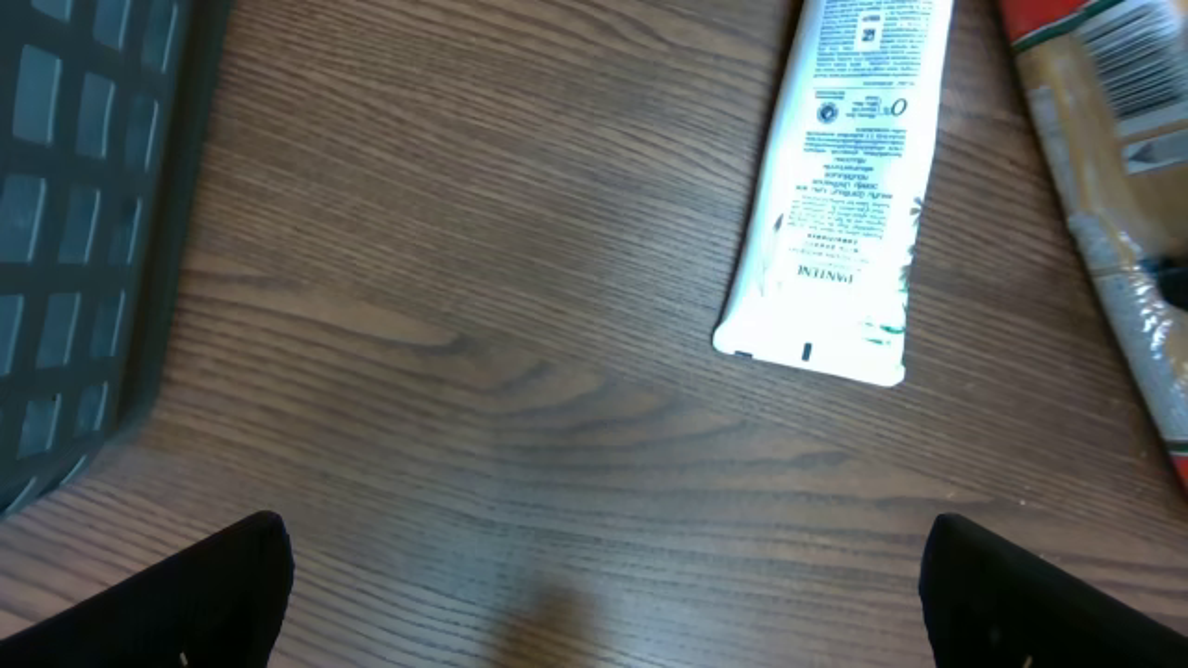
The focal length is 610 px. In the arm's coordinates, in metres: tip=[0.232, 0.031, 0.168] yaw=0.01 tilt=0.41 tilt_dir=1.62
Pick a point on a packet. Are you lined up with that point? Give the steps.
Packet: at (813, 316)
Where the gripper would land: (602, 392)
Error right in the image ~ 0.084 m
Error up in the image ~ 0.035 m
Image right, in the arm's axes = (cos(yaw), sin(yaw)) = (cos(0.01), sin(0.01)) = (1.000, 0.010)
Image up, in the arm's axes = (-sin(yaw), cos(yaw)) = (-0.010, 1.000)
Move = error right * image right + error up * image up = 0.084 * (1.000, 0.010) + 0.035 * (-0.010, 1.000) = (0.084, 0.036) m
Target = tip + move = (0.232, 0.031) + (0.084, 0.036) = (0.316, 0.067) m
Distance to move = sqrt(0.084**2 + 0.036**2) = 0.091 m
Lined up (within 0.02 m)? 0.091 >= 0.02, so no
